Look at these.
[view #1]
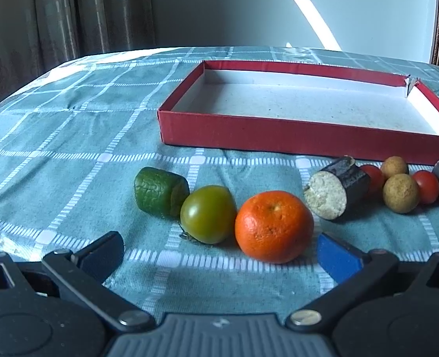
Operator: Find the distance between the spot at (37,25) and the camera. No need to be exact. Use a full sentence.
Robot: From the viewpoint of this photo, the spot at (37,25) is 694 mm away.
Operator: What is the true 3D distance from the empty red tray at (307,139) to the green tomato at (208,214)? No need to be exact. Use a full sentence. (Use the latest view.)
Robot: The direct distance between the empty red tray at (307,139) and the green tomato at (208,214) works out to 122 mm.
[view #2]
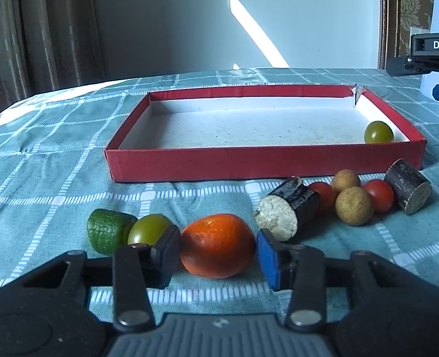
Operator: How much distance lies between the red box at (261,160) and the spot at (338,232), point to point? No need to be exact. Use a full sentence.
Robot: A straight line from the red box at (261,160) to the spot at (338,232) would be 89 mm long.
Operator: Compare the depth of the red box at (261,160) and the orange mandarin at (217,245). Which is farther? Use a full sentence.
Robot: Of the red box at (261,160) and the orange mandarin at (217,245), the more remote from the camera is the red box.
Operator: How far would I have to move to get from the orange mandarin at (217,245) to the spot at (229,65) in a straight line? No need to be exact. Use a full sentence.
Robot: Going straight from the orange mandarin at (217,245) to the spot at (229,65) covers 1143 mm.
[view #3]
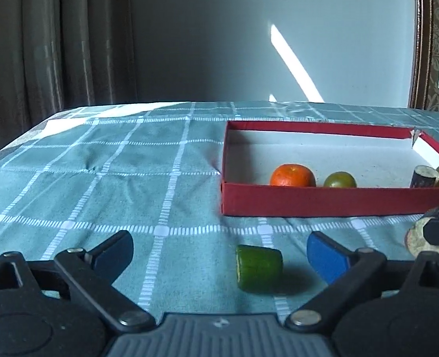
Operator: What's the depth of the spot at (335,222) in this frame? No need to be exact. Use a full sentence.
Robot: The range from the camera to the spot at (335,222) is 256 mm.
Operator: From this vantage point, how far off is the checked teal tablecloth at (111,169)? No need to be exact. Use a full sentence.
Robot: The range from the camera to the checked teal tablecloth at (111,169) is 349 mm.
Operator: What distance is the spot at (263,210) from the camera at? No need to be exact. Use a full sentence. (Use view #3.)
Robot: The depth at the spot at (263,210) is 261 mm.
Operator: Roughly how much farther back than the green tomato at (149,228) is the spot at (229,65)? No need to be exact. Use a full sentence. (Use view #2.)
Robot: The depth gap between the green tomato at (149,228) and the farther spot at (229,65) is 1005 mm.
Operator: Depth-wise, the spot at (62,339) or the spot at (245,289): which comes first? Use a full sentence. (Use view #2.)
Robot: Weighing the spot at (62,339) against the spot at (245,289) for camera distance, the nearer is the spot at (62,339).
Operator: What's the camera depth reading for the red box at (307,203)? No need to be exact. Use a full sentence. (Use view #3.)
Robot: The camera sees the red box at (307,203) at a depth of 254 mm.
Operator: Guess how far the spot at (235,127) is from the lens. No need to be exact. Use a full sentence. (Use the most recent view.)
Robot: Relative to the camera, the spot at (235,127) sits at a depth of 414 mm.
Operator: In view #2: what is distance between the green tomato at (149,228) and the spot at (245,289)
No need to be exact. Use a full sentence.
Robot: The spot at (245,289) lies at a distance from the green tomato at (149,228) of about 65 mm.
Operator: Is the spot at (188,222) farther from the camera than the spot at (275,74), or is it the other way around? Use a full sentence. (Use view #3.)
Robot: Depth comparison of the spot at (188,222) and the spot at (275,74): the farther is the spot at (275,74).
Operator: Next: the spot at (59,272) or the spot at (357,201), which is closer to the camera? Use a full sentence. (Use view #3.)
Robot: Looking at the spot at (59,272) and the spot at (357,201), the camera sits closer to the spot at (59,272).
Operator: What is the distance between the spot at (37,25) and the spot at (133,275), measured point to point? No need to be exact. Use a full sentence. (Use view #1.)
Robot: The distance from the spot at (37,25) to the spot at (133,275) is 914 mm.
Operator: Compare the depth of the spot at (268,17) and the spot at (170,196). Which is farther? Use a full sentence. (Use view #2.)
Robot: Ranking the spot at (268,17) and the spot at (170,196) by depth, the farther comes out as the spot at (268,17).
